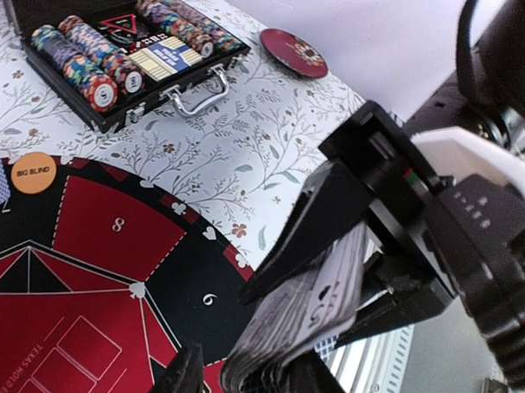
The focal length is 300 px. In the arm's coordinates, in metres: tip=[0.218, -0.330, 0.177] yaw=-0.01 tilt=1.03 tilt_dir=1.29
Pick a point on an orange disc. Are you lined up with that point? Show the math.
Orange disc: at (34, 171)
Spot straight below the gripper: (246, 354)
Gap right in the picture ≈ -0.155 m
Gap up in the picture ≈ 0.146 m
Picture right, in the arm's axes = (cos(yaw), sin(yaw)) = (cos(-0.01), sin(-0.01)) = (1.000, -0.010)
Picture up, in the arm's axes = (-sin(yaw), cos(yaw)) = (0.010, 1.000)
Move = gap right · picture right + gap up · picture up = -0.155 · (1.000, -0.010) + 0.146 · (0.010, 1.000) = (-0.154, 0.148) m
Target = tip + move = (0.218, -0.330) + (-0.154, 0.148) = (0.064, -0.182) m
Length of the move = √((-0.154)² + 0.148²) = 0.214 m
Lined up (within 0.02 m)? 0.214 ≥ 0.02, so no
